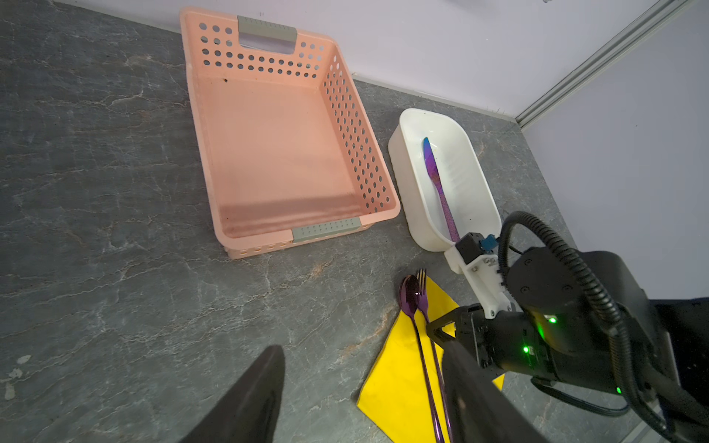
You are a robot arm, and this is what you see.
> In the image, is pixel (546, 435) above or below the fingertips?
below
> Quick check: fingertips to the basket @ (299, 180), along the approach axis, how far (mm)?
approximately 291 millimetres
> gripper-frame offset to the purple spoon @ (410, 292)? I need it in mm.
right: 76 millimetres, down: 162 millimetres, forward: 212 millimetres
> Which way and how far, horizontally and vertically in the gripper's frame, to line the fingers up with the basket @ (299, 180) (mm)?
left: 84 millimetres, down: 31 millimetres
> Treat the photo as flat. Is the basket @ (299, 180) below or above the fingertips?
above
